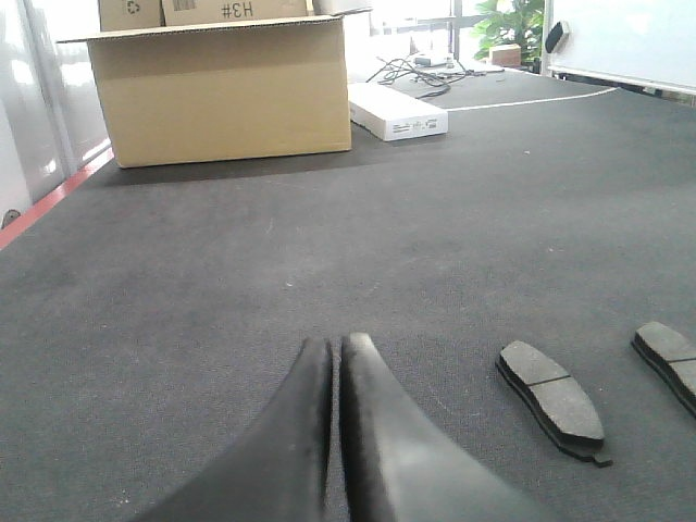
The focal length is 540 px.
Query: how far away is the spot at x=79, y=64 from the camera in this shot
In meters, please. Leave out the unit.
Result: 1.230
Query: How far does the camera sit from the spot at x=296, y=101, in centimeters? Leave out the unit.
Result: 101.4
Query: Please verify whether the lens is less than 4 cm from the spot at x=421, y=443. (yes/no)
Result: no
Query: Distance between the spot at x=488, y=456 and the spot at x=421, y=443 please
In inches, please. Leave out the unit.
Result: 11.2
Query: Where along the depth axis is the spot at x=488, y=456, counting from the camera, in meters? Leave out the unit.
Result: 0.331
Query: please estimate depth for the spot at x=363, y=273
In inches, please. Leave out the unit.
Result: 22.1
